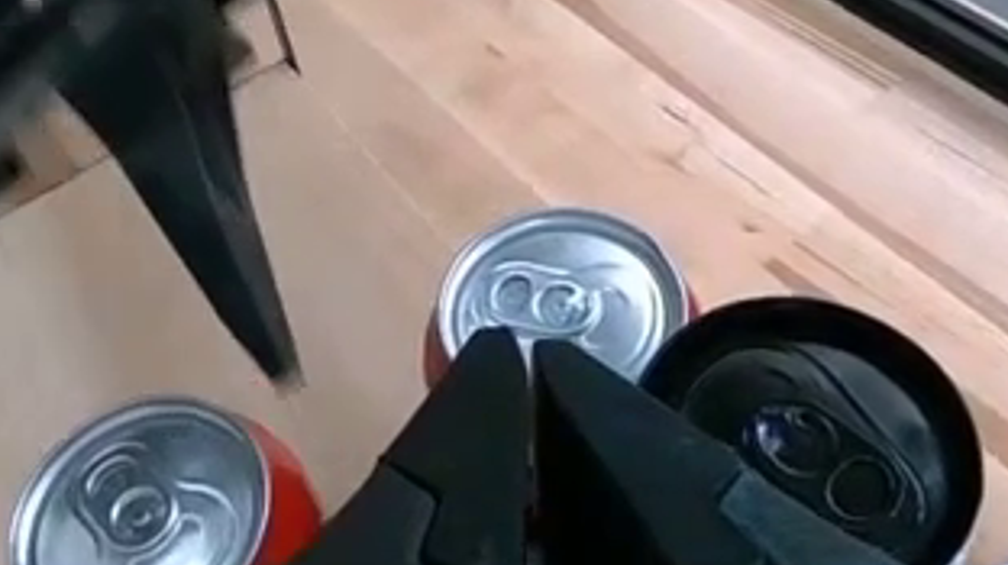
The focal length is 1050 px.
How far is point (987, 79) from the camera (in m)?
0.465
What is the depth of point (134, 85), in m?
0.203
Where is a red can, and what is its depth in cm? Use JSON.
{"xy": [166, 511], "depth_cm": 21.3}
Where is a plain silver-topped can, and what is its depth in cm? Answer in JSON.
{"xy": [563, 276], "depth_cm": 23.6}
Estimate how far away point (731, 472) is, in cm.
7.4
